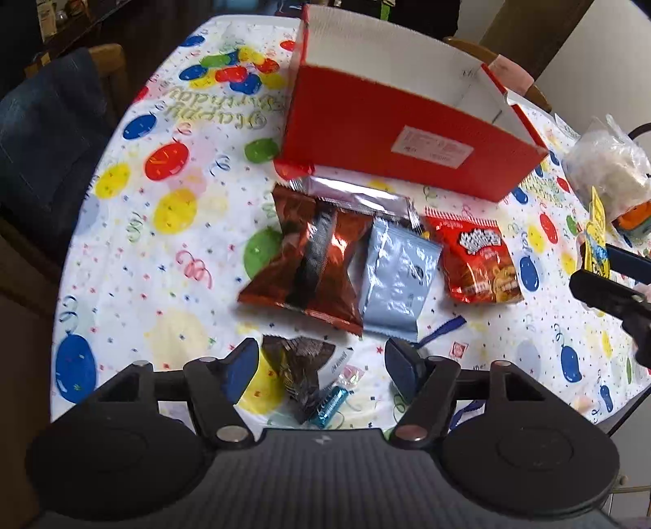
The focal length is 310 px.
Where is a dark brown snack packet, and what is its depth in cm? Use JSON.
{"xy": [308, 280], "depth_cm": 19.2}
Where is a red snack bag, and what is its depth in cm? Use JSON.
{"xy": [475, 258], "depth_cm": 25.1}
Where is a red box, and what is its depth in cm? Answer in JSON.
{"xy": [385, 100], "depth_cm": 21.4}
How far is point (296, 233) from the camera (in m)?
0.20
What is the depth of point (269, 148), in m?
0.29
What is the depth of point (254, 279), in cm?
20.1
